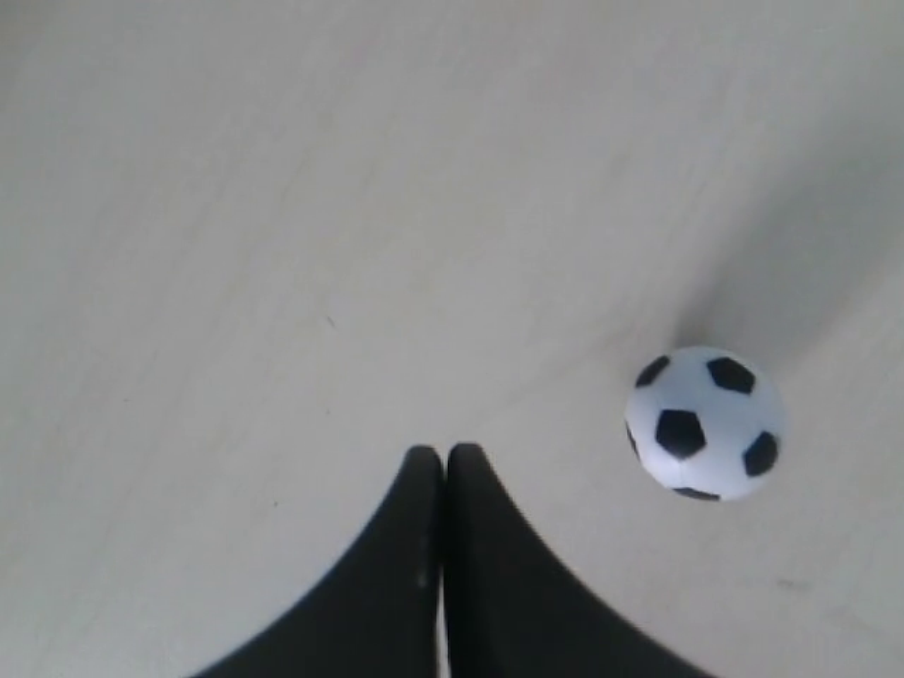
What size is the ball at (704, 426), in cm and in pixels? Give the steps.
Actual size ≈ 3.4 cm
Edge pixels: (682, 493), (729, 352)
Size in pixels = √((729 − 682)² + (493 − 352)²) = 149 px
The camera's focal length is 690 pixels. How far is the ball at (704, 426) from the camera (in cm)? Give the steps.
Distance from the camera = focal length × actual size / size in pixels = 690 × 3.4 / 149 = 15.7 cm
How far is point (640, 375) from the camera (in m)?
0.171
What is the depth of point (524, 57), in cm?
17.3
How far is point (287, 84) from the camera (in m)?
0.178
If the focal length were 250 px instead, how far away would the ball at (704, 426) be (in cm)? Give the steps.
Distance from the camera = focal length × actual size / size in pixels = 250 × 3.4 / 149 = 5.7 cm
